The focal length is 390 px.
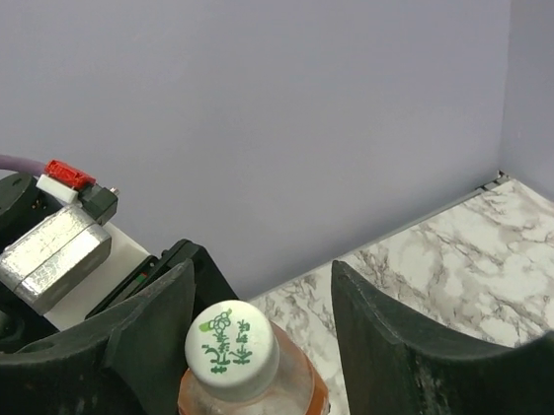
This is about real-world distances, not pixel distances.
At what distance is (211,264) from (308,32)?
45.3 centimetres

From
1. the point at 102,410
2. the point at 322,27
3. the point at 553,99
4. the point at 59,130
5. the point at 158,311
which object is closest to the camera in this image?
the point at 102,410

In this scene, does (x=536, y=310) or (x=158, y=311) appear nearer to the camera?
(x=158, y=311)

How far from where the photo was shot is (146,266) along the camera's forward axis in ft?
0.689

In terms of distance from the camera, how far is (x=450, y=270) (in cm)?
69.2

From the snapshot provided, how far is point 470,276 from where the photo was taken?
0.671 m

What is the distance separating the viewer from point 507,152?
0.801 metres

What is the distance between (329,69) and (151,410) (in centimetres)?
58.1

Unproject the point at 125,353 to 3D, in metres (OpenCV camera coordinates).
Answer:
(-0.033, 0.032, 0.082)

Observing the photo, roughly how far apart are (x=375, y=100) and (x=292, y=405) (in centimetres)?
60.2

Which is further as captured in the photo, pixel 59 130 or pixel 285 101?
pixel 285 101

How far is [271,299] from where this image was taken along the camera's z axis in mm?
769

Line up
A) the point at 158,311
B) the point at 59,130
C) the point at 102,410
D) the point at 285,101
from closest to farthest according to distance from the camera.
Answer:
the point at 102,410
the point at 158,311
the point at 59,130
the point at 285,101

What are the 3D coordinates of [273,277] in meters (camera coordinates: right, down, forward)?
(-0.008, 0.148, 0.813)

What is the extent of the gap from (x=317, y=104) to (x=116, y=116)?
30.5 centimetres

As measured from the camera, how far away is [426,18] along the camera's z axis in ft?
1.985

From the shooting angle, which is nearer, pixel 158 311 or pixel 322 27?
pixel 158 311

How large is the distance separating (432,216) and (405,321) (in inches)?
30.31

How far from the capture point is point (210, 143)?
0.606 metres

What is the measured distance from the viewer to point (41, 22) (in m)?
0.456

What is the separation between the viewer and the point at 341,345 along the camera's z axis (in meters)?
0.122

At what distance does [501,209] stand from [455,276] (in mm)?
187

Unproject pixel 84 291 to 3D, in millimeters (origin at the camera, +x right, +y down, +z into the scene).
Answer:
(-95, 42, 189)
